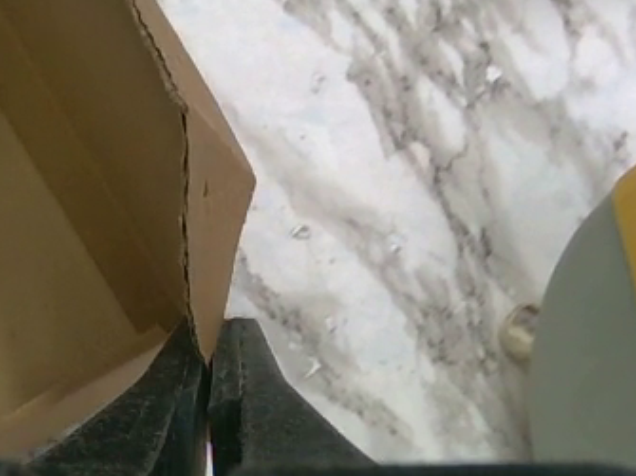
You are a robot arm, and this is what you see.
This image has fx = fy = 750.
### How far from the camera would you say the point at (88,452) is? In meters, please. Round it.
~0.08m.

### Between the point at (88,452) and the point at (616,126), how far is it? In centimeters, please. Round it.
~40cm.

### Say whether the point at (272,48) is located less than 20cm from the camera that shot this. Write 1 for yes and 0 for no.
0

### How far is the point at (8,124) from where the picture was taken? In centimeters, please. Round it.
~28cm.

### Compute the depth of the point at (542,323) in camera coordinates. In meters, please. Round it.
~0.30m.

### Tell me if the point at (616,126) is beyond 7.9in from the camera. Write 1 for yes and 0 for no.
1

